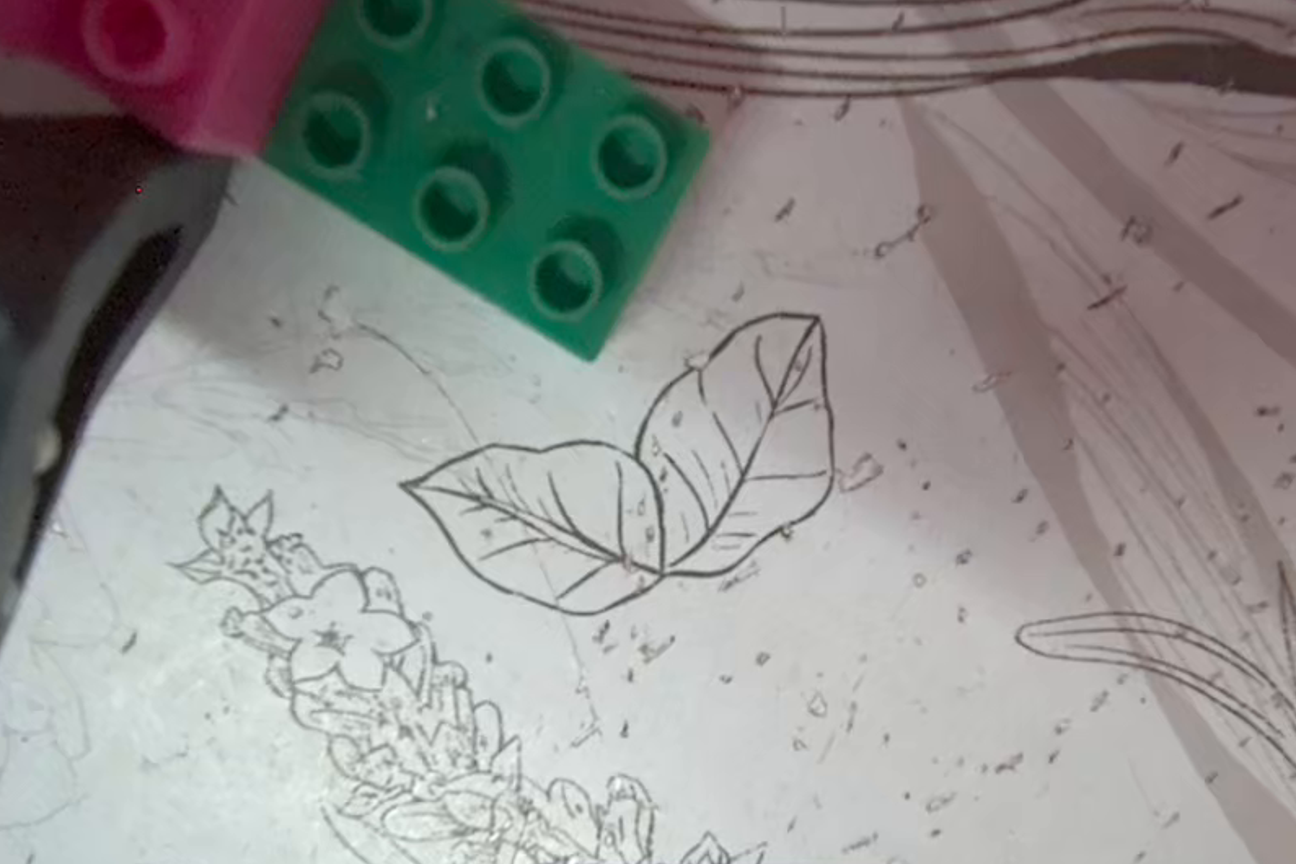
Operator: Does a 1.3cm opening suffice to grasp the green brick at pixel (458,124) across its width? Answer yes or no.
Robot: No
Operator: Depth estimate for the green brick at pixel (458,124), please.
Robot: 13.7cm
